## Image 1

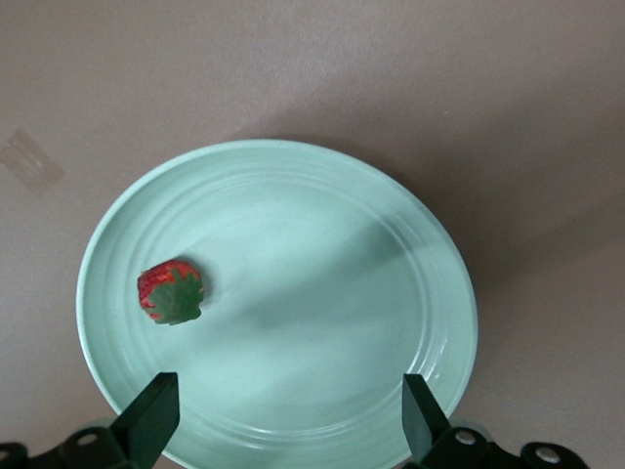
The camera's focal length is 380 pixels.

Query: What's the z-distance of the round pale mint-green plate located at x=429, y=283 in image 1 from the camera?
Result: approx. 7.3 in
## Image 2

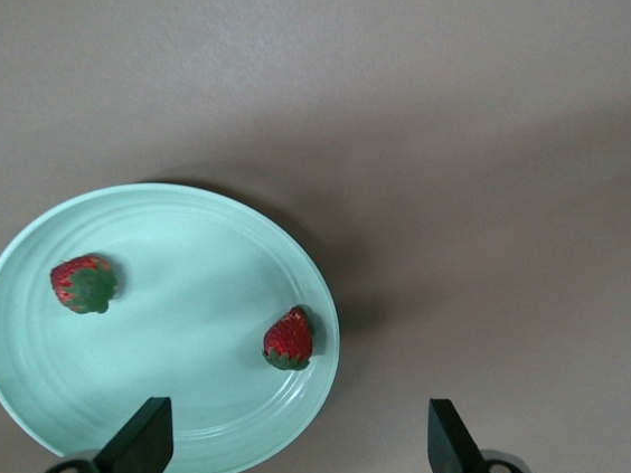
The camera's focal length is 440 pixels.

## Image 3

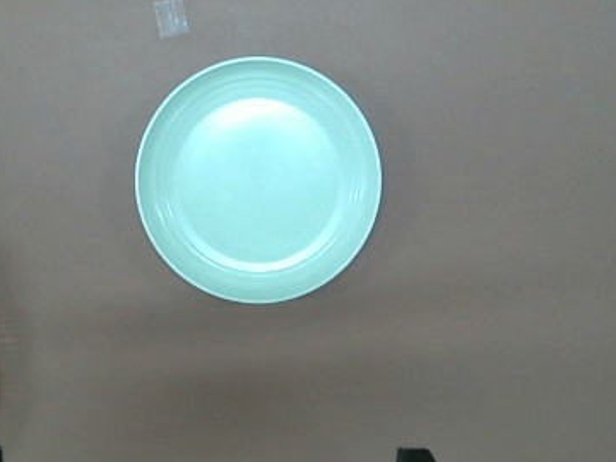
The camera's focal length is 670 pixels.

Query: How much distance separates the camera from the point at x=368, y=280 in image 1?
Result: approx. 7.7 in
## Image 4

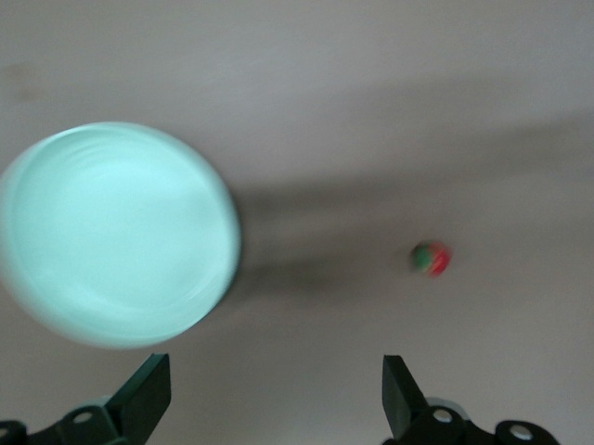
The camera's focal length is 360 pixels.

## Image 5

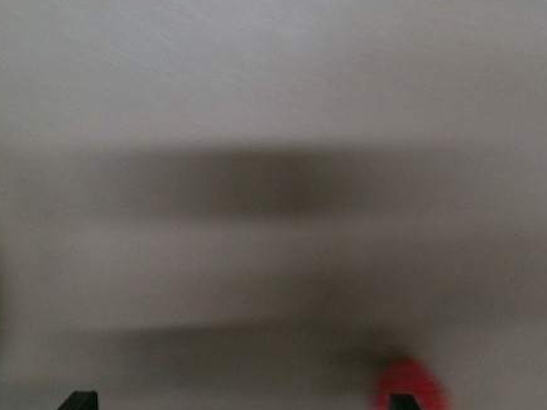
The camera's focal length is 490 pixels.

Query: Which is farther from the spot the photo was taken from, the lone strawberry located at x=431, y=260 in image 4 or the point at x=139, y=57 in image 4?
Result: the lone strawberry located at x=431, y=260 in image 4
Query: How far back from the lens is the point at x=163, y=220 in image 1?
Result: approx. 7.4 in
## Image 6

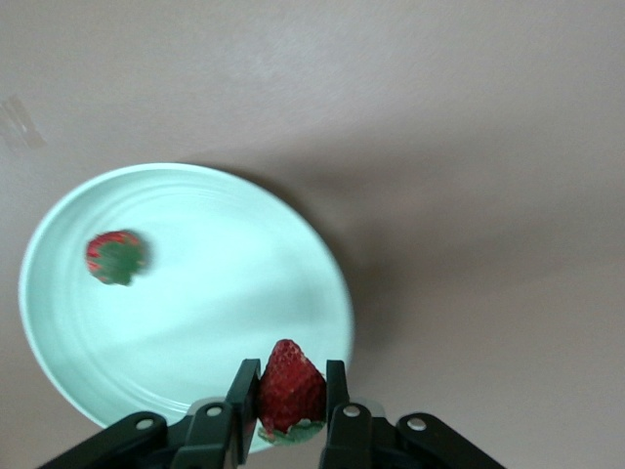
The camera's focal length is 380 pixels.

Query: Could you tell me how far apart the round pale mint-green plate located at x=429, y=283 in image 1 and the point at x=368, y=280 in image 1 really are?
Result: approx. 1.2 in
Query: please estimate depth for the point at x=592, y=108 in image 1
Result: approx. 6.7 in
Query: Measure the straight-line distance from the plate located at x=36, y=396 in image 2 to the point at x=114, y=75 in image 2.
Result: approx. 7.6 in
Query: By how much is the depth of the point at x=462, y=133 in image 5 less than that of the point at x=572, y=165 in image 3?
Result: 14.6 in
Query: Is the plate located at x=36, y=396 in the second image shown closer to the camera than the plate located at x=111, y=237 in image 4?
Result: yes
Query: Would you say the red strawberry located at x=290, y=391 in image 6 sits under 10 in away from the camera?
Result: yes
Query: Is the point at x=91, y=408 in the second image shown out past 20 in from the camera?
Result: no
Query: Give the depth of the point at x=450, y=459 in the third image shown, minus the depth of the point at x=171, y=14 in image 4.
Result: 11.8 in
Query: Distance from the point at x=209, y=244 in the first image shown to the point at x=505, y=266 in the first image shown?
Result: approx. 6.0 in
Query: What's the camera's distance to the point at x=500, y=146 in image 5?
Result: approx. 7.8 in
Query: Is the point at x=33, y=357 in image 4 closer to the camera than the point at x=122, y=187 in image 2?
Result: no
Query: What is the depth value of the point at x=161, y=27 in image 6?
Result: approx. 7.9 in
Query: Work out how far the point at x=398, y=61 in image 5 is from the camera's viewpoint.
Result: approx. 7.5 in
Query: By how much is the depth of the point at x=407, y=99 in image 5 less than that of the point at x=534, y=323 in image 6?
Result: 2.0 in
